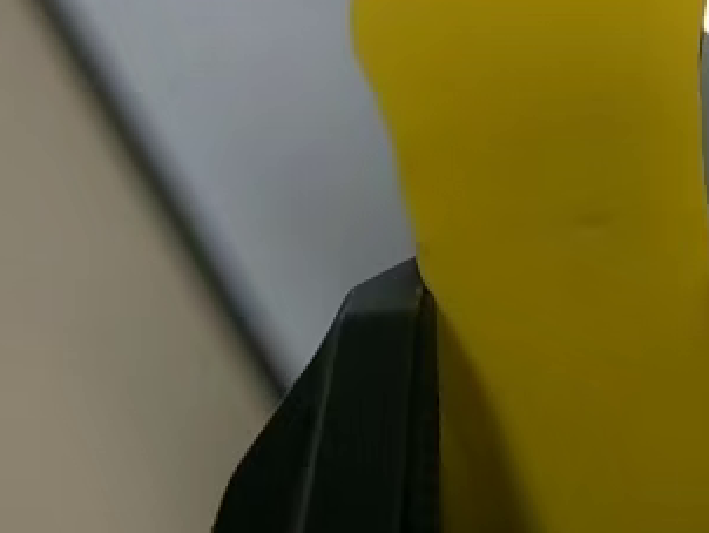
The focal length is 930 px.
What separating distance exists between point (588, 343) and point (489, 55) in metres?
0.030

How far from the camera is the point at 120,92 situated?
0.443 ft

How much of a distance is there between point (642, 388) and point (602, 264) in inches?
0.48

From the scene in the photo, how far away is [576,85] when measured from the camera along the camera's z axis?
87mm

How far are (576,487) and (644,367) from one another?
0.042 feet

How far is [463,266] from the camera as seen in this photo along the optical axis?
89 mm

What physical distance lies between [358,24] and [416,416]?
0.041 metres

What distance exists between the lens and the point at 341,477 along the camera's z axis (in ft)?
0.222

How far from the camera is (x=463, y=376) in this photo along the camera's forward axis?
89mm

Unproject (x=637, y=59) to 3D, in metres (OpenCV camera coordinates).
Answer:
(0.027, -0.020, 0.086)

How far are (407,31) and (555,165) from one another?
0.020 metres

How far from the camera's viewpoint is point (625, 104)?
0.086 metres

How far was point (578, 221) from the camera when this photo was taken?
3.39 inches

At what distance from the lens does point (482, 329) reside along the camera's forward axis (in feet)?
0.290

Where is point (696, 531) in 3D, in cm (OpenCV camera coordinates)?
(3.1, 2.4, 8.2)

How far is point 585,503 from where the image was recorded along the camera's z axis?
3.35 inches

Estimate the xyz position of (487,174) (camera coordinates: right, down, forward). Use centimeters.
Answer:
(1.3, -0.9, 8.9)
